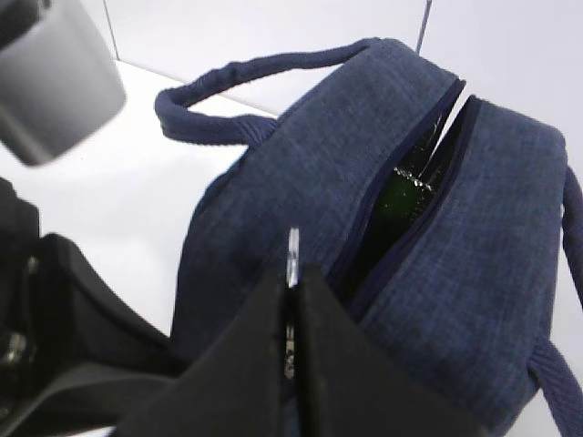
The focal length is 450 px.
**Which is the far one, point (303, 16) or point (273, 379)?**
point (303, 16)

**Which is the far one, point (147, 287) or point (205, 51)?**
point (205, 51)

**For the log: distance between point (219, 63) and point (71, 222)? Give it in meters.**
0.261 m

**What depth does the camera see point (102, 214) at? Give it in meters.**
0.422 m

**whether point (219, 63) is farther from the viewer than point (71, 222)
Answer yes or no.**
yes

